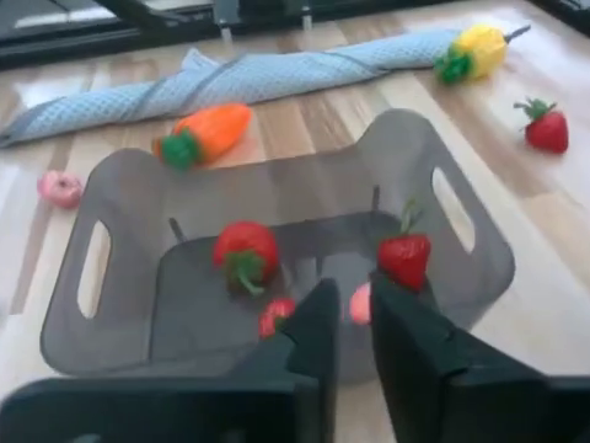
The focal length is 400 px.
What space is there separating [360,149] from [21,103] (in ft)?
1.306

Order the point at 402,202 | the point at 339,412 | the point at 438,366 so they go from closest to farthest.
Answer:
the point at 438,366 < the point at 339,412 < the point at 402,202

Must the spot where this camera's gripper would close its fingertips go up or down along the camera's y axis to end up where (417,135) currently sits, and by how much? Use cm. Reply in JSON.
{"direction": "up", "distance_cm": 7.1}

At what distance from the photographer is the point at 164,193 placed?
275mm

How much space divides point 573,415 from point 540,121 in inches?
13.54

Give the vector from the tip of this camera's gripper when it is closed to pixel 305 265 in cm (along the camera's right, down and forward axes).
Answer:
(-0.9, 1.0, 16.0)

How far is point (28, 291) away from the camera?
0.276 metres

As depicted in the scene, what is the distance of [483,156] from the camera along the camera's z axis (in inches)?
12.82

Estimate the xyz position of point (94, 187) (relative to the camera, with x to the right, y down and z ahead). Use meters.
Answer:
(-0.108, -0.018, 0.220)

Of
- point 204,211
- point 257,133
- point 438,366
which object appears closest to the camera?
point 438,366

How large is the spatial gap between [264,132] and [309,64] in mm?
96

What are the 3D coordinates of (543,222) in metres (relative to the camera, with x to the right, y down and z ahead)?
(0.177, 0.000, 0.274)

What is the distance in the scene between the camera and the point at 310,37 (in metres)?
0.503

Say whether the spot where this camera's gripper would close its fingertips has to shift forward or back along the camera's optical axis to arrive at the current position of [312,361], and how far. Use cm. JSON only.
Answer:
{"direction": "back", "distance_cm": 4.6}

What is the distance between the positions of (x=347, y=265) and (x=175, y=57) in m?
0.375

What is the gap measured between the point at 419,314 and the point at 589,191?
291mm

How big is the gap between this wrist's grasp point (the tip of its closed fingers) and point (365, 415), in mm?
124

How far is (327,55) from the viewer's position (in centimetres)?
41.6

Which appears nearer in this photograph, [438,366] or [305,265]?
[438,366]

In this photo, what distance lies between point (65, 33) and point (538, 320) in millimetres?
615

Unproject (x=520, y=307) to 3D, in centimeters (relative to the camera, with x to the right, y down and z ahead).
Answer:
(13.6, 5.2, 23.3)

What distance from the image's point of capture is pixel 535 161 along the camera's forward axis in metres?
0.316

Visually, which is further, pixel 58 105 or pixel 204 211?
pixel 58 105

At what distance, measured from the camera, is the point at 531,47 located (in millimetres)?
443

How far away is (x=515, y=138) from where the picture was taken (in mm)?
338

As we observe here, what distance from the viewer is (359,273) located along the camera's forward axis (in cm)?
25.9

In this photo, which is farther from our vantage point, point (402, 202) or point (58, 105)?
point (58, 105)
